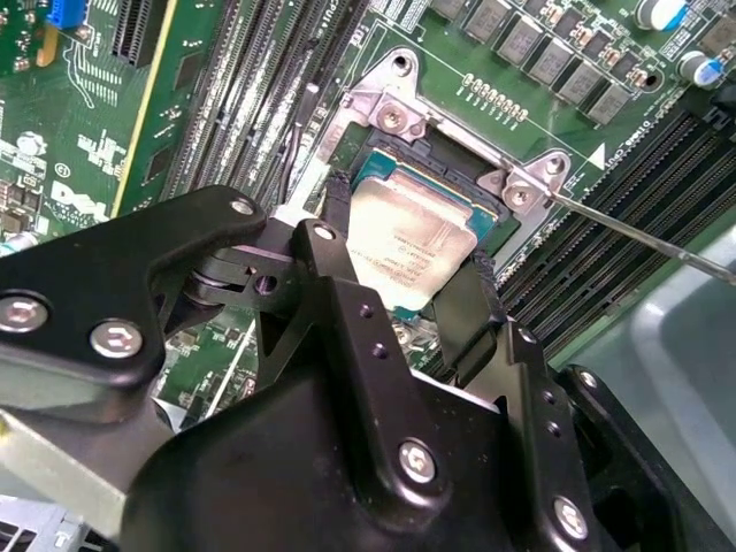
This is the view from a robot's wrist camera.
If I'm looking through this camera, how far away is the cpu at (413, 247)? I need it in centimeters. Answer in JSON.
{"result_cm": 14.7}
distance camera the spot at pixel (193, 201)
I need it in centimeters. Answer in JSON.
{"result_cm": 9.7}
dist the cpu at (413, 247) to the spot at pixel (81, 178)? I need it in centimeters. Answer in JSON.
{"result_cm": 11.7}
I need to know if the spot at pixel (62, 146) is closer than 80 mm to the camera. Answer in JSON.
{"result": false}
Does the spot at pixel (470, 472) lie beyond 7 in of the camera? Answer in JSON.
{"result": false}
